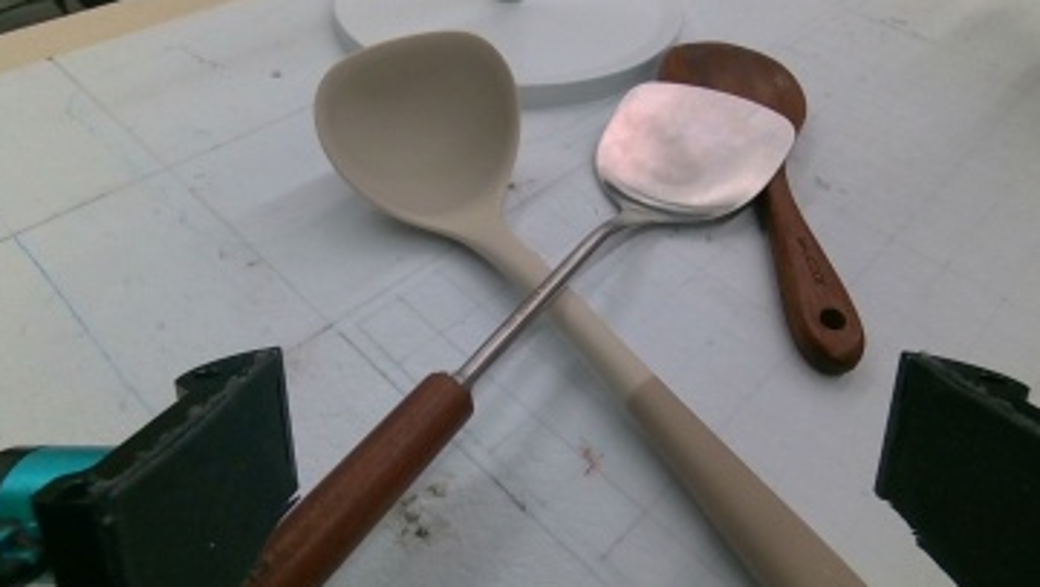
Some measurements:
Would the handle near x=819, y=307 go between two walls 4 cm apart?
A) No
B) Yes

B

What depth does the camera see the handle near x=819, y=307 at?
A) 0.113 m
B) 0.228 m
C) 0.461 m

B

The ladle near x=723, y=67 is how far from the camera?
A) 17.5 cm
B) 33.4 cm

B

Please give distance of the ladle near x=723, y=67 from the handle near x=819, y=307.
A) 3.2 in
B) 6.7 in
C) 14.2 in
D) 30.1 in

B

